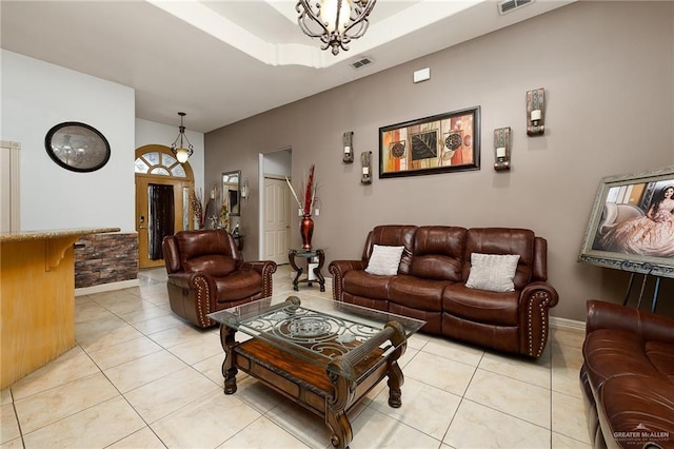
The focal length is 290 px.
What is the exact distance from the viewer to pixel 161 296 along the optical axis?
13.4 ft

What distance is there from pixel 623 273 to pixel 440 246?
1.61 m

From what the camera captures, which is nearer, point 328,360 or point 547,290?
point 328,360

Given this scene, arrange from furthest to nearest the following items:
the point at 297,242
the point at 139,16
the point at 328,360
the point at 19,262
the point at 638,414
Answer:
the point at 297,242, the point at 139,16, the point at 19,262, the point at 328,360, the point at 638,414

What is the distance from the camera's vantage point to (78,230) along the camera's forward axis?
2.19 metres

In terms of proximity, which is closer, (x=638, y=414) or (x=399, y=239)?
(x=638, y=414)

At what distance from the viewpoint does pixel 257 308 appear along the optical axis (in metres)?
2.21

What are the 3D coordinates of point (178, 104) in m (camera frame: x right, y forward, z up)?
(-2.90, 5.23, 2.19)

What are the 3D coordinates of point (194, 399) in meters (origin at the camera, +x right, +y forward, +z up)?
(-0.90, 1.80, -1.11)

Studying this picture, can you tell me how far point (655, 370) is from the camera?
1289 mm

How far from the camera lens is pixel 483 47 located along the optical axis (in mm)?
3268

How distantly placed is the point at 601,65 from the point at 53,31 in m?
5.73

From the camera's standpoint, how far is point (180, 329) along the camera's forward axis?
2.92 meters

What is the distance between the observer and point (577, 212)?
9.18ft

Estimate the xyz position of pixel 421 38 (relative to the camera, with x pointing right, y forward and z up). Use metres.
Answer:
(0.98, 3.30, 2.15)

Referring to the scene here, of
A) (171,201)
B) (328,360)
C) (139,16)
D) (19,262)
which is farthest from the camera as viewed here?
(171,201)

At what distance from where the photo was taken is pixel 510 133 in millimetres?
3086

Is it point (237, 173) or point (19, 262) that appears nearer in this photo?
point (19, 262)

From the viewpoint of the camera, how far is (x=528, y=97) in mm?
2947

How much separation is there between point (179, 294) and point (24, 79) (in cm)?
367

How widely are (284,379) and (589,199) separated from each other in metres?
3.15

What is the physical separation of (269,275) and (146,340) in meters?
1.28

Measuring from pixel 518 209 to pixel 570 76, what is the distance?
1362 mm
